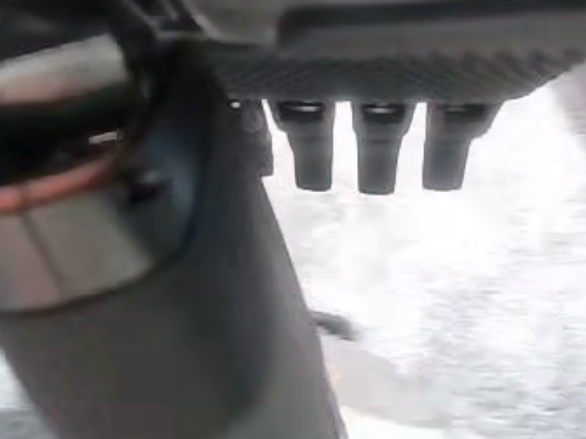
<question>Which sits further from the lens, point (x=456, y=239) or point (x=166, y=425)?</question>
<answer>point (x=456, y=239)</answer>
<question>Is point (x=171, y=356) out past 9.6 cm from the camera? Return a boolean.</question>
<answer>False</answer>
<question>quick check: point (x=267, y=93) or point (x=408, y=354) closer to cam?</question>
<answer>point (x=267, y=93)</answer>
<question>Find the distance between point (x=171, y=356) and point (x=267, y=93). Measure in cm. Digits only.</question>
<answer>3.8</answer>
